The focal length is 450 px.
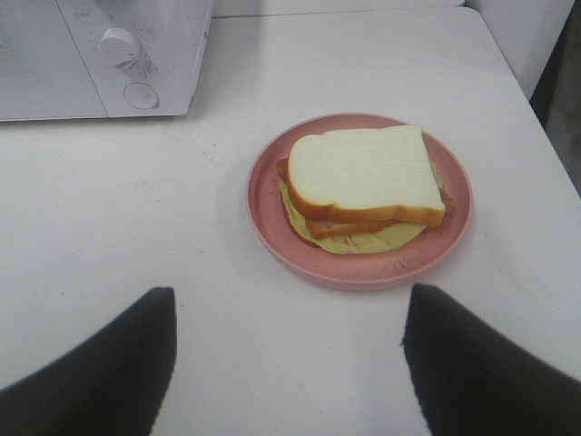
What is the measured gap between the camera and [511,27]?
584 millimetres

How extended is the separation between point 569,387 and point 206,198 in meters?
0.414

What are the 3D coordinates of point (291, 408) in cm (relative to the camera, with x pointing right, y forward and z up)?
(0.1, 33.3, -15.0)

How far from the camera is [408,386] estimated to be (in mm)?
338

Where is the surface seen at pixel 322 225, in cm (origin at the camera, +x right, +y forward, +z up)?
(2.8, 39.2, -2.1)

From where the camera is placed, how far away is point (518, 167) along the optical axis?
47.4cm

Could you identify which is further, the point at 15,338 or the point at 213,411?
the point at 15,338

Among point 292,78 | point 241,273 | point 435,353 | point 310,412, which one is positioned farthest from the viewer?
point 292,78

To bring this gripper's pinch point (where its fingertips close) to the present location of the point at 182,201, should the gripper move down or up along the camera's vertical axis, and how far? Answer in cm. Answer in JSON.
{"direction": "up", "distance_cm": 3.2}

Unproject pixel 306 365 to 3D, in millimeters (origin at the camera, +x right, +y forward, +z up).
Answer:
(12, 352, -126)

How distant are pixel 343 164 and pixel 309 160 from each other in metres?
0.032

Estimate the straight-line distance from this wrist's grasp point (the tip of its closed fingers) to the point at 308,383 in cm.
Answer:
24.6

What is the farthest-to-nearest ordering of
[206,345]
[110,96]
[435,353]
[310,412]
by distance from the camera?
[110,96]
[206,345]
[310,412]
[435,353]

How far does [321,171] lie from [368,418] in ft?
0.661

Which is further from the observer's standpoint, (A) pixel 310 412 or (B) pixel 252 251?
(B) pixel 252 251

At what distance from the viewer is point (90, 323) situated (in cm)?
38.3

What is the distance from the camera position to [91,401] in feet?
0.233

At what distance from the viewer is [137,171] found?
0.494m

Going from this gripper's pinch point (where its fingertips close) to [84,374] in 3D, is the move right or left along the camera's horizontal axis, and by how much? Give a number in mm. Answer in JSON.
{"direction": "left", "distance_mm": 34}

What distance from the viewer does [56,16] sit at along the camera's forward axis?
433 millimetres

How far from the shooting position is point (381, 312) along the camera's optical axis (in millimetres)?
376

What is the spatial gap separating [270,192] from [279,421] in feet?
0.681

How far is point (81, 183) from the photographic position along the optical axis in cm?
48.7

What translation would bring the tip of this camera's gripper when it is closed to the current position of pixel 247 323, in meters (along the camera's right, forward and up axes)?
(-0.036, 0.255, -0.069)

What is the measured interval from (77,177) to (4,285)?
133 millimetres

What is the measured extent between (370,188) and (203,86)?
0.297m
